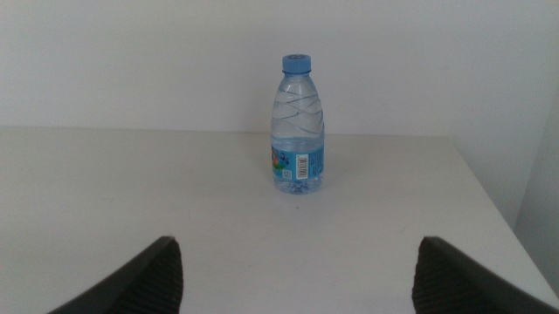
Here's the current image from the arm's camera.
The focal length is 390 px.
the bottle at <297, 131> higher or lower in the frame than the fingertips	higher
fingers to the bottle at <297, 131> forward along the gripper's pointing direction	33.8 cm
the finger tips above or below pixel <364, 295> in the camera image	above
